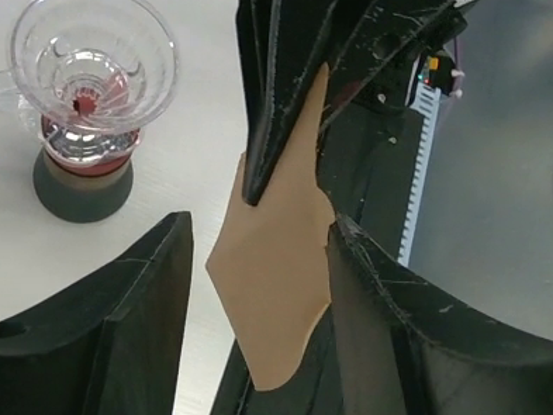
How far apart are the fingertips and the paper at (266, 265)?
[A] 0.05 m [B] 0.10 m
[A]
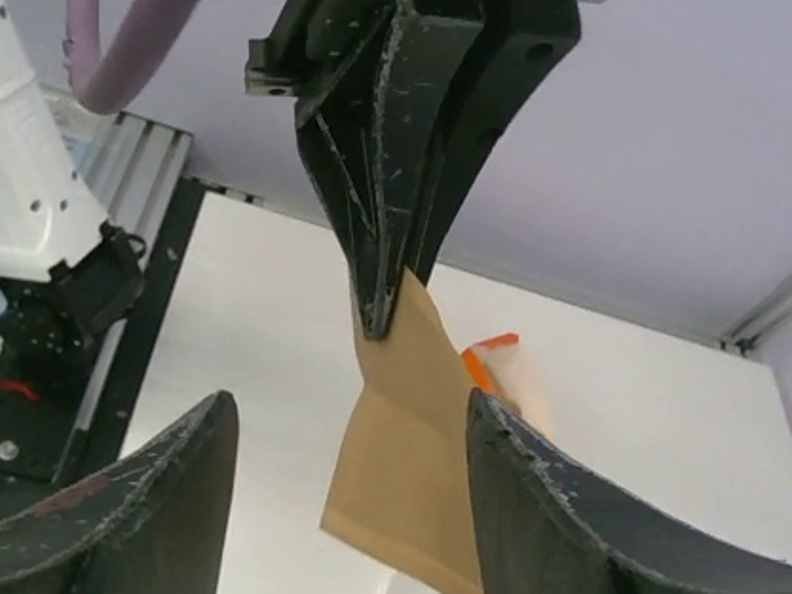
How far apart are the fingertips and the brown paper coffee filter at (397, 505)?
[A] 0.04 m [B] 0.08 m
[B]
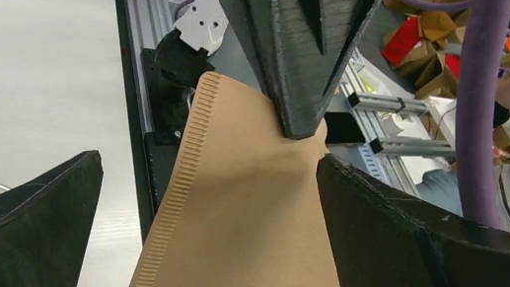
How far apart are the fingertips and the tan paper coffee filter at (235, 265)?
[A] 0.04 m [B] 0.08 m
[A]
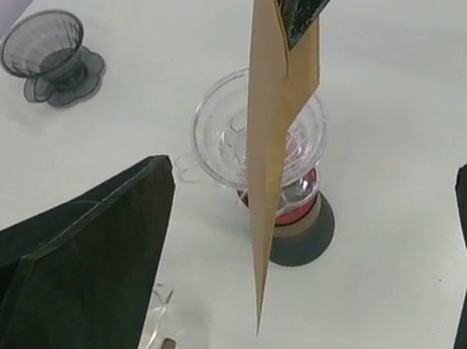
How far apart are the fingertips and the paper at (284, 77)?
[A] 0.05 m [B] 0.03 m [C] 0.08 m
[B]
